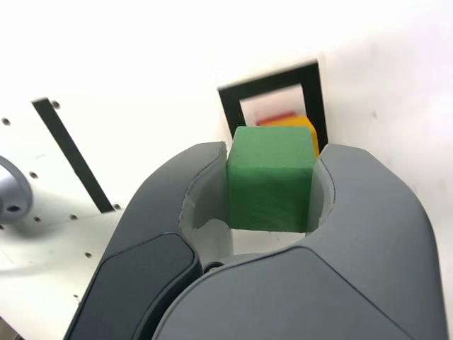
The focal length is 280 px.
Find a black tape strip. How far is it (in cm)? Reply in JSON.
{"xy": [43, 106], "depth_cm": 28.7}
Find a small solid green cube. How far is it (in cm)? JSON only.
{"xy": [270, 203], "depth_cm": 11.6}
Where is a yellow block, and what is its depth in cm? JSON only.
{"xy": [293, 120], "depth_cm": 26.4}
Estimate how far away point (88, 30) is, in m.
0.250
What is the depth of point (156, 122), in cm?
29.0
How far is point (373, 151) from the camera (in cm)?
29.3
